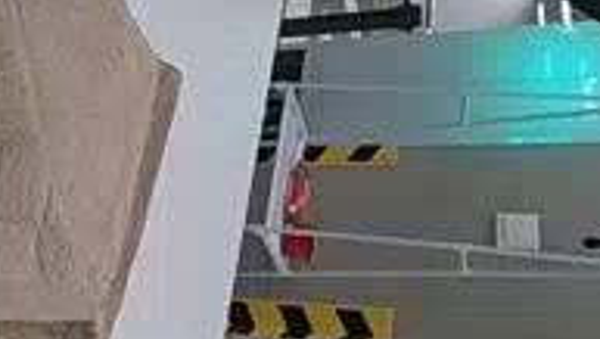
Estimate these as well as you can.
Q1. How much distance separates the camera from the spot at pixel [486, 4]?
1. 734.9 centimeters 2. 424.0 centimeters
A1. 1

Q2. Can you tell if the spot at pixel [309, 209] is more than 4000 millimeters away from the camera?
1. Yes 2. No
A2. 2

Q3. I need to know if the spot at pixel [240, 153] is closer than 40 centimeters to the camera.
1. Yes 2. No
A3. 2

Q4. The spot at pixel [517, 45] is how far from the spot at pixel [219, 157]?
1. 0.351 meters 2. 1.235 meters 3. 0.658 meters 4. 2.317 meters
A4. 4

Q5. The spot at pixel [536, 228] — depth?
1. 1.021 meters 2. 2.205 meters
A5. 2

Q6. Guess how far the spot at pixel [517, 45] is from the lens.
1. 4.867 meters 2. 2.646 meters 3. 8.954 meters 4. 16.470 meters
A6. 2

